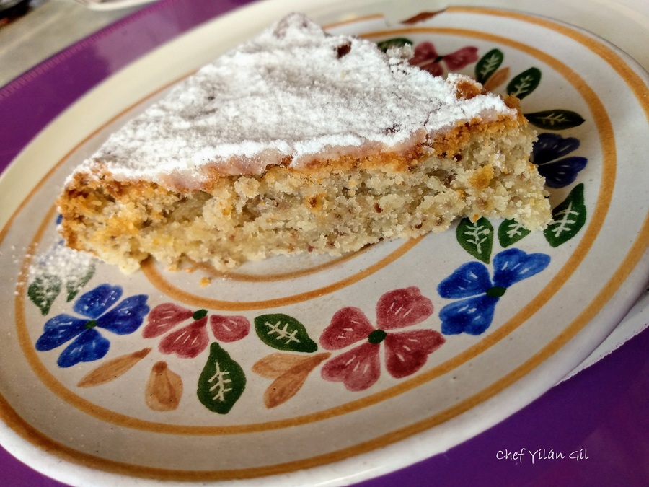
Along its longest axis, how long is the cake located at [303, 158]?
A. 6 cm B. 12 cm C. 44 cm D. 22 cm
B
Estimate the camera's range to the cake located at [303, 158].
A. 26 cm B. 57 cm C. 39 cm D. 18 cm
D
